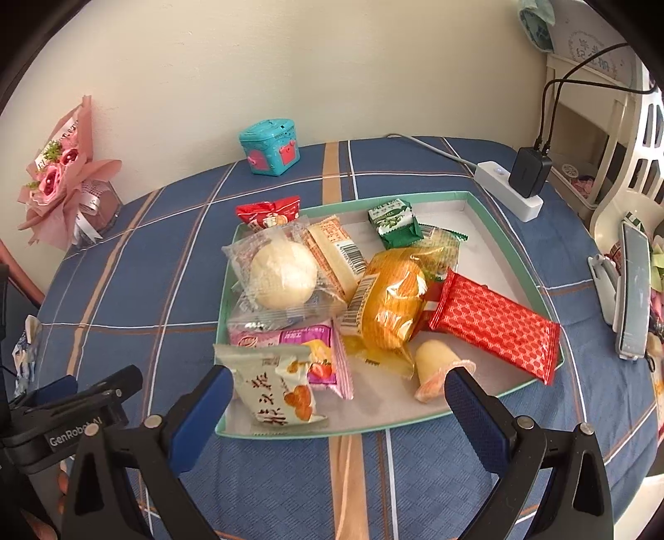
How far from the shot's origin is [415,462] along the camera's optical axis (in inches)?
6.07

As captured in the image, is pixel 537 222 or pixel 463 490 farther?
pixel 537 222

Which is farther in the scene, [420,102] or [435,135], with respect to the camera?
[435,135]

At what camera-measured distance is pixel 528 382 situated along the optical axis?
145mm

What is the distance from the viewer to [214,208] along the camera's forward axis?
14.31 inches

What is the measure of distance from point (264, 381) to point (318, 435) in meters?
0.05

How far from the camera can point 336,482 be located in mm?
153

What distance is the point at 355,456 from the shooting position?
0.16 meters

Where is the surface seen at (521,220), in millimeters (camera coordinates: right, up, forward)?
(260, 102, 281)

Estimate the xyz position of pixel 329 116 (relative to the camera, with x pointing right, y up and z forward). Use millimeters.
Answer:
(-13, 339, 407)

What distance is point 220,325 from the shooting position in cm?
21.0

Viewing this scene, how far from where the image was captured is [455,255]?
0.23 metres

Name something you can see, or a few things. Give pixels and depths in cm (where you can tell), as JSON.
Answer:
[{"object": "pink packet", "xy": [310, 341]}, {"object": "long red bar", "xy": [494, 324], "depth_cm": 16.8}, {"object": "round bun", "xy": [282, 276], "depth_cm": 18.0}, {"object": "orange cake", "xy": [392, 299], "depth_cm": 17.5}, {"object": "white power strip", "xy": [508, 189], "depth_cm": 27.9}, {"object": "red packet", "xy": [270, 212], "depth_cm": 25.9}]

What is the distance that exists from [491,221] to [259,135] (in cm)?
34.7

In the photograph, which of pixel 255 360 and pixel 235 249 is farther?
pixel 235 249

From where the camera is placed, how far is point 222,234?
321mm

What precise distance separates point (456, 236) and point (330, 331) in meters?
0.17

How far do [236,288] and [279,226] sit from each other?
0.08 m
